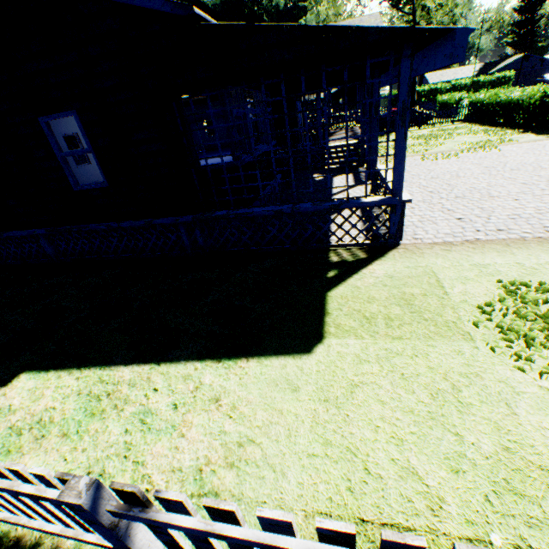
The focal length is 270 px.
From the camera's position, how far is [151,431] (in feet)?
10.2

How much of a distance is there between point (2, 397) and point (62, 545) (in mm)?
2647

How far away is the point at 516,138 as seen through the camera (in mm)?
13898

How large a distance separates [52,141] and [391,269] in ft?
26.1

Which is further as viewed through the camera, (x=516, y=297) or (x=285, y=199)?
(x=285, y=199)

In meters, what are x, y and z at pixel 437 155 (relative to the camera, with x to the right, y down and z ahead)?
(7.86, -5.71, 13.20)

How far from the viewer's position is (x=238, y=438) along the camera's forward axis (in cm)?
290

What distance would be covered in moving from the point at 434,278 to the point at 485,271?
2.86ft

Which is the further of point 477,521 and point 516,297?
point 516,297

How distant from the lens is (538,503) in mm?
2121

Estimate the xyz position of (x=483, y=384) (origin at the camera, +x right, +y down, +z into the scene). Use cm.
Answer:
(229, 121, 301)

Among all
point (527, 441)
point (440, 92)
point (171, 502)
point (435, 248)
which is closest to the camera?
point (171, 502)

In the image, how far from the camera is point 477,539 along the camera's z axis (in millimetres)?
2004

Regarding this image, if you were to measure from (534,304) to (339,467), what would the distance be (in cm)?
362

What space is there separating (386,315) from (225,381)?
2.55 meters

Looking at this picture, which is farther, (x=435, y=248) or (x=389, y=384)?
(x=435, y=248)

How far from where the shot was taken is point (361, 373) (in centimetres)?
336

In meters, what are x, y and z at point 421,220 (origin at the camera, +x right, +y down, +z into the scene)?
(3.76, -1.39, 7.02)

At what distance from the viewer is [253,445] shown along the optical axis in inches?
111

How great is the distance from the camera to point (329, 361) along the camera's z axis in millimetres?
3592

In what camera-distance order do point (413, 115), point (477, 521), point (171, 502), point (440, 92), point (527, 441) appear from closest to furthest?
point (171, 502) → point (477, 521) → point (527, 441) → point (413, 115) → point (440, 92)

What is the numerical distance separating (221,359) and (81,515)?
2.38 meters

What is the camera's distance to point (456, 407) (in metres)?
2.84
